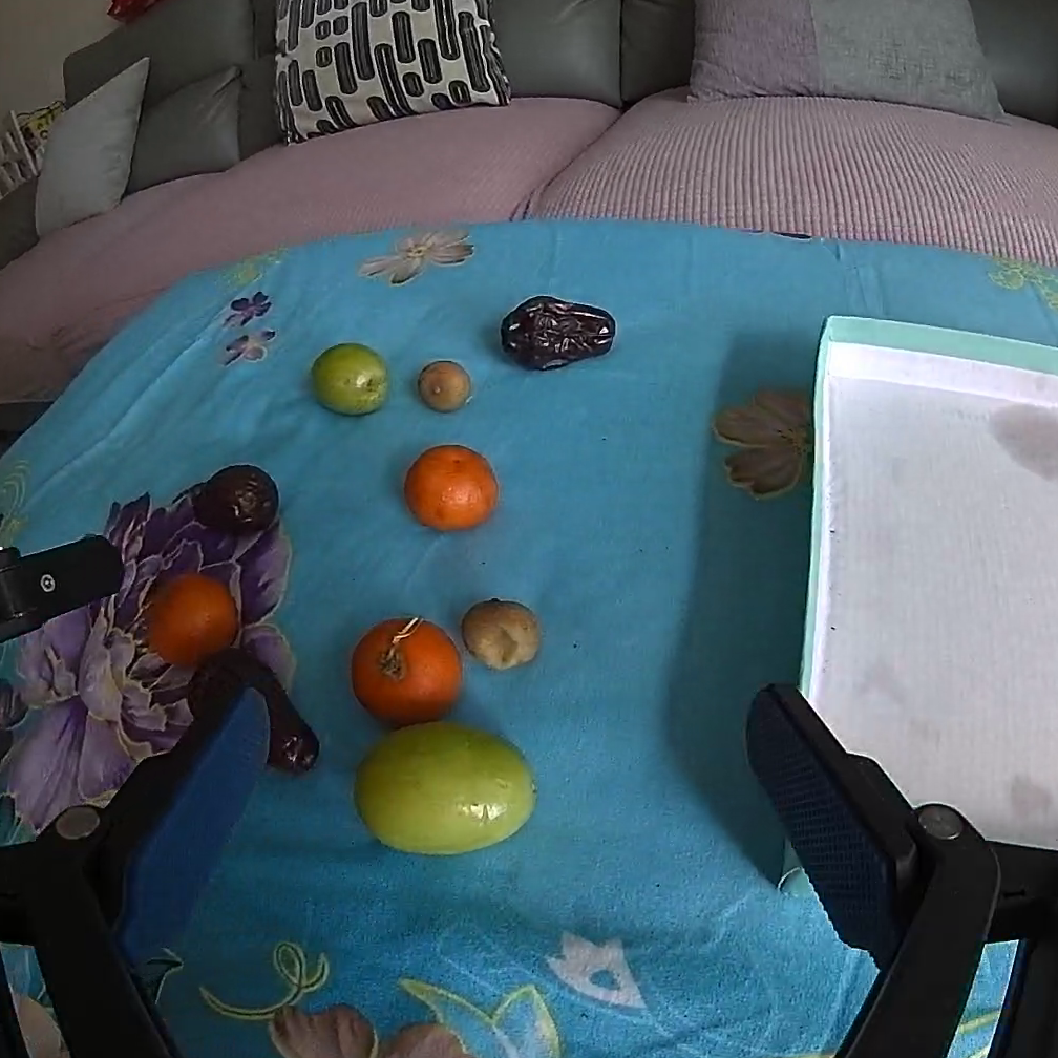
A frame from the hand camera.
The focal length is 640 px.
**Which half of the photo, left or right, would you crop off to keep the part of the shallow teal-rimmed tray at pixel (826, 527)?**
left

**If this photo were placed immediately to the left of another photo, would the shallow teal-rimmed tray at pixel (826, 527) be closer to the join than to this photo's outer edge?**
yes

**A robot reported the small green fruit at pixel (351, 381) as the less distant object compared with the small brown fruit at pixel (500, 631). Was that report accurate?**
no

**If you crop this photo from the top edge downward, is the small green fruit at pixel (351, 381) the last of the two to be cut away, compared with the large green fruit at pixel (443, 787)?**
no

**Measuring in pixels up from the bottom edge of the photo, is the dark date at pixel (557, 332) at a lesser height than the small brown fruit at pixel (500, 631)?**
no

**Looking at the front of a transparency of this image, is the dark date at pixel (557, 332) on the right or left of the small green fruit at pixel (351, 381)?**
right

